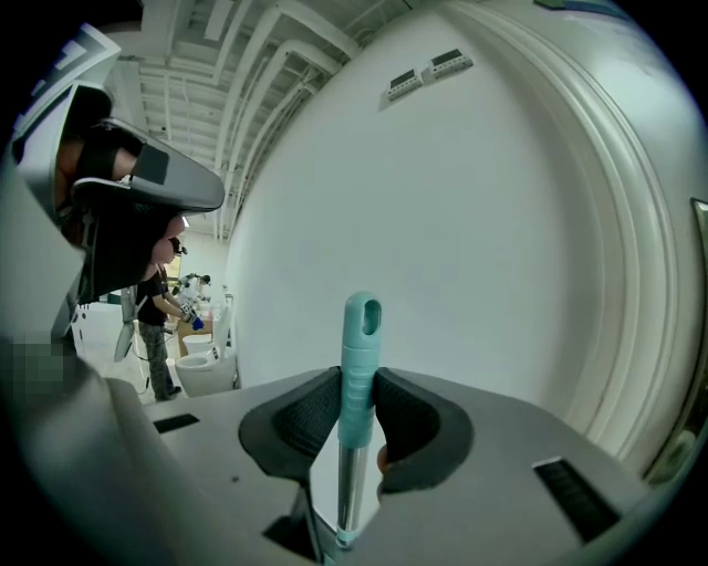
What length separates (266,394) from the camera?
0.063m

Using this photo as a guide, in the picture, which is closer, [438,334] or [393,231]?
[438,334]

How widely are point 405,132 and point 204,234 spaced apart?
614.4cm

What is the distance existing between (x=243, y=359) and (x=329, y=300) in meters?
1.452

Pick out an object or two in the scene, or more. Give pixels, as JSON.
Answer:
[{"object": "metal shaft", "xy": [349, 486]}]

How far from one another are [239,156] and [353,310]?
245.7cm

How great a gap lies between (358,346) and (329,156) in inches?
20.62

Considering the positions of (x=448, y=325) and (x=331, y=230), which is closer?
(x=448, y=325)

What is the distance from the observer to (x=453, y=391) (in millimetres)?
64

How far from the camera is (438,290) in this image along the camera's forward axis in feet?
0.613

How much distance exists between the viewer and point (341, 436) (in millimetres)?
97

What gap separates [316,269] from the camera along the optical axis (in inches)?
15.30

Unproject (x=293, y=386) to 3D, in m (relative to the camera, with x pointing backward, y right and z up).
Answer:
(-0.075, -0.032, -0.052)

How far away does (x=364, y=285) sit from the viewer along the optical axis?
27.4 centimetres

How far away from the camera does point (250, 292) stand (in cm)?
106.2

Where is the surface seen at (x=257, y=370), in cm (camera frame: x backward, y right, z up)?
(-83.3, -58.0, -50.4)

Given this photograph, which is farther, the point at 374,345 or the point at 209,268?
the point at 209,268

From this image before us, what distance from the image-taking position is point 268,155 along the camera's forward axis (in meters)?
1.414
